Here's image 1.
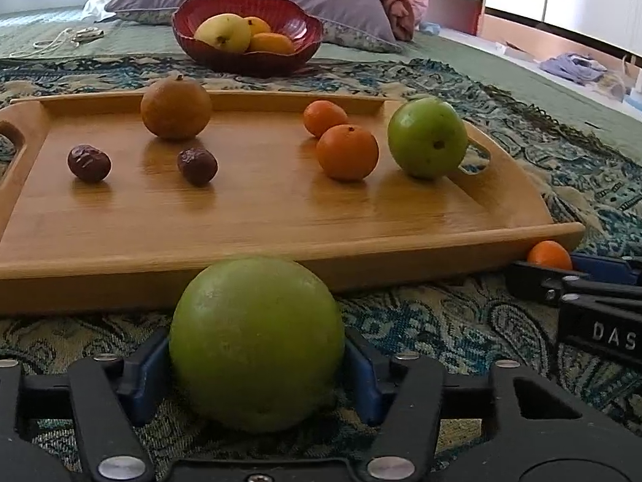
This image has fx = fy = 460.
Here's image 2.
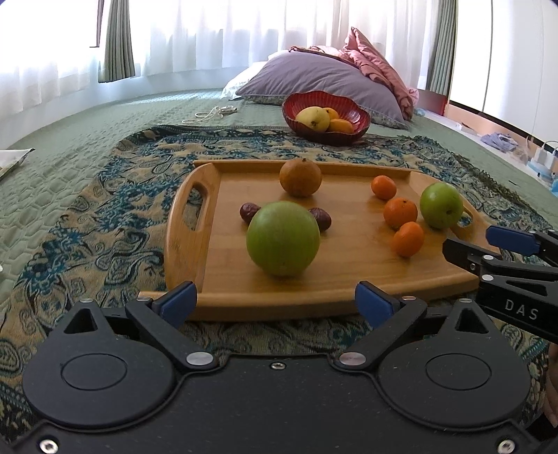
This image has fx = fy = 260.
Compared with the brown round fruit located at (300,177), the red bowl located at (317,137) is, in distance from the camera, farther.
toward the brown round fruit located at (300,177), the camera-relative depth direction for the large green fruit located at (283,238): farther
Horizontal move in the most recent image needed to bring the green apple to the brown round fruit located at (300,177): left.
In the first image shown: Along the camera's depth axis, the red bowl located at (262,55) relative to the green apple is farther.
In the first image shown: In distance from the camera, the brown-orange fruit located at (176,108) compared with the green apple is farther.
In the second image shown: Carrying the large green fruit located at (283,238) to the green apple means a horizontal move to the right in the frame.
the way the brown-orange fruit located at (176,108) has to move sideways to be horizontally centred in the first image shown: right.
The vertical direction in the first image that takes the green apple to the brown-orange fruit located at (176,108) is up.
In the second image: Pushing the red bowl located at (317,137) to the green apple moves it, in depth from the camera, closer
